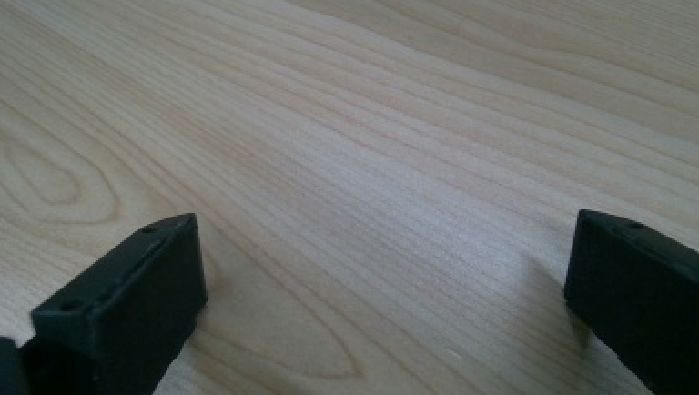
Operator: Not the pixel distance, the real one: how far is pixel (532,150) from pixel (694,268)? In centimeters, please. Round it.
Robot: 6 centimeters
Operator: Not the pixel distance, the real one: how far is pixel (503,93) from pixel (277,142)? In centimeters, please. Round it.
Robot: 7 centimeters
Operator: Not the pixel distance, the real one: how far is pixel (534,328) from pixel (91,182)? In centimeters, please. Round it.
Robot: 12 centimeters
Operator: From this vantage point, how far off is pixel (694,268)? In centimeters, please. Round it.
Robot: 6 centimeters
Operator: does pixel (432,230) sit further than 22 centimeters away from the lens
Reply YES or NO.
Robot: NO
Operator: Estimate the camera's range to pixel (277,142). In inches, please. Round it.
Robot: 5 inches
